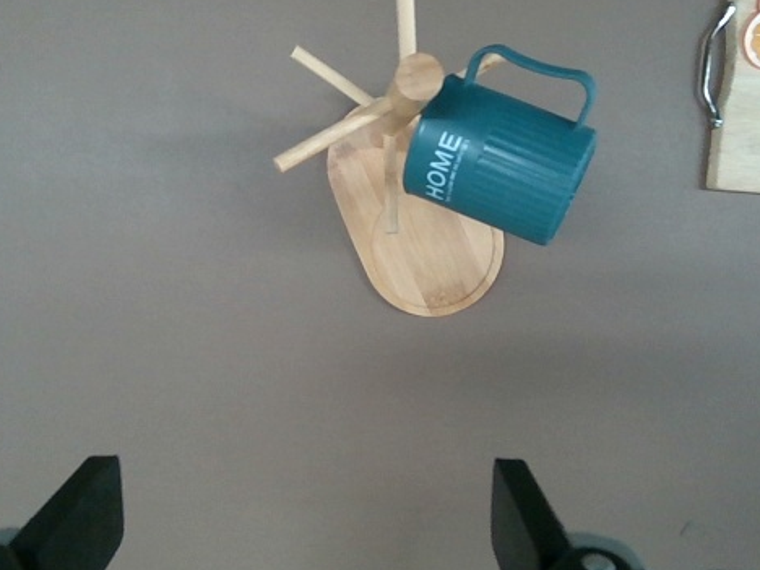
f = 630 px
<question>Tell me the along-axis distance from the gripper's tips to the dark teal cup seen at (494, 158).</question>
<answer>~20.8 cm.</answer>
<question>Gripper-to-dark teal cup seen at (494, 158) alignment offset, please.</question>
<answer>9.5 cm right / 10.2 cm up.</answer>
